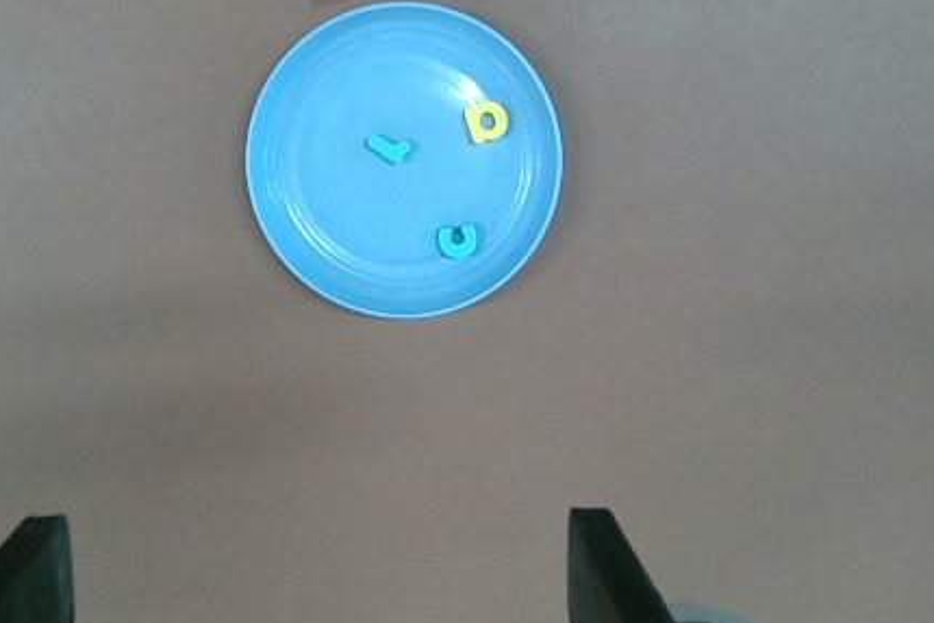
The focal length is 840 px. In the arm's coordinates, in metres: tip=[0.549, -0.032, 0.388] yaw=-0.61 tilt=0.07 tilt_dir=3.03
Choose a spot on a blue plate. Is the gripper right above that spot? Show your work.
Blue plate: at (368, 176)
Where the gripper would land: (397, 237)
Error right in the image ≈ -0.018 m
Error up in the image ≈ 0.040 m
Image right, in the arm's axes = (cos(yaw), sin(yaw)) = (cos(-0.61), sin(-0.61)) = (0.820, -0.573)
Image up, in the arm's axes = (-sin(yaw), cos(yaw)) = (0.573, 0.820)
Move = error right · image right + error up · image up = -0.018 · (0.820, -0.573) + 0.040 · (0.573, 0.820) = (0.008, 0.043) m
Goal = tip + move = (0.549, -0.032) + (0.008, 0.043) = (0.557, 0.011) m
Distance to move = √(0.008² + 0.043²) = 0.044 m
Lined up (within 0.02 m)? 0.044 ≥ 0.02, so no
